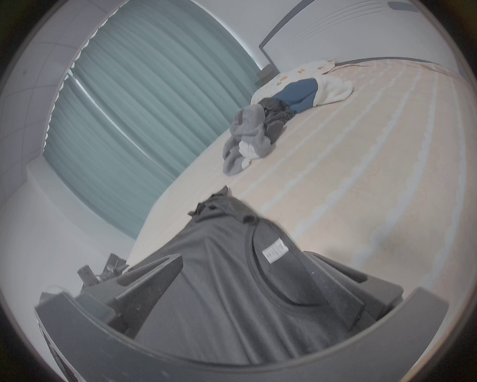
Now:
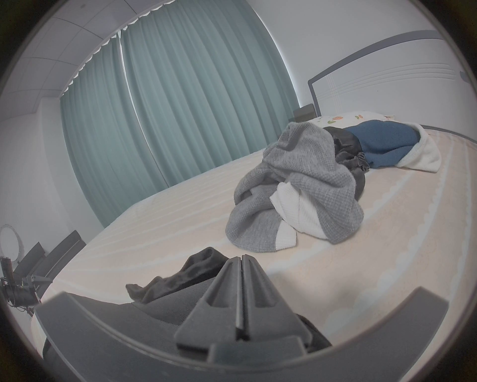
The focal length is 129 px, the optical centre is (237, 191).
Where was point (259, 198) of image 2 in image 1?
[233, 153]
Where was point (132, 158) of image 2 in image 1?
[134, 169]
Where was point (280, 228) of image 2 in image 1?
[243, 161]
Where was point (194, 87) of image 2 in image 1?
[162, 88]
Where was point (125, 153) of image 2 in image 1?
[126, 167]
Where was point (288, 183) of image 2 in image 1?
[242, 140]
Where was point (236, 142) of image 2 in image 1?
[216, 120]
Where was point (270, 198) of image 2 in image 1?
[239, 150]
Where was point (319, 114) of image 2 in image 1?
[277, 72]
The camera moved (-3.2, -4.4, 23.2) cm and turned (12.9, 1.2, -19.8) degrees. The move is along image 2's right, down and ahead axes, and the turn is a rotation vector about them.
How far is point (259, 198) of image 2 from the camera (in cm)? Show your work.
Same point in image 1: (233, 153)
Lens distortion: small
With the camera's turn undone = (233, 153) rotated by (-12.9, -1.2, 19.8) degrees = (238, 183)
Parallax in x = 238 - 259 = -21 px
Pixels from centre = 238 - 237 = 1 px
Depth = (focal length · move right - pixels from centre · move ahead) / parallax = (129 · (-3.2) - 1 · 23.2) / (-21) = (-412.8 - 23.2) / (-21) = -436 / (-21) = 20.8 cm
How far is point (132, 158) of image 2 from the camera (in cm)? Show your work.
Same point in image 1: (134, 169)
Lens distortion: too large to triangulate
Estimated depth ≈ 122.4 cm
